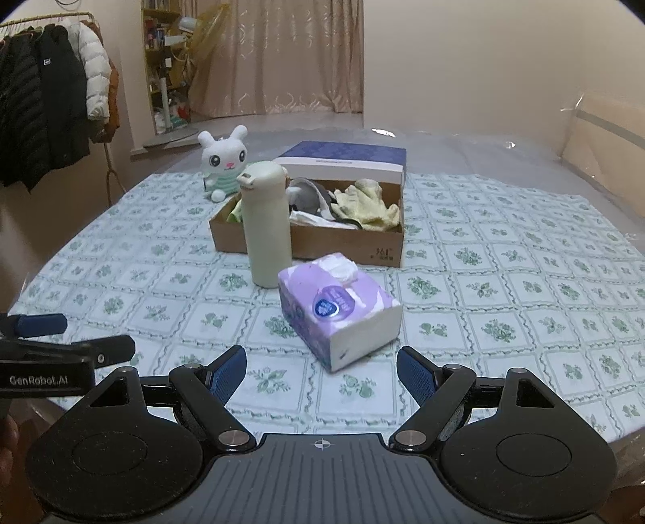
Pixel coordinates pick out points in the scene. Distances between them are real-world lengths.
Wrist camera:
* **straight-line distance point column 419, row 312 to point column 118, row 243:** 0.640m
* **deeper object, point column 419, row 312 vs point column 285, row 32:** point column 285, row 32
* **point column 240, row 403 observed depth:** 0.304m
* **point column 118, row 243 distance from viewpoint:** 0.575m
* **estimated depth of point column 182, row 98:** 1.893m
* **direct distance point column 118, row 296–point column 222, row 159:** 0.408m
* **point column 118, row 296 range from camera:** 0.439m
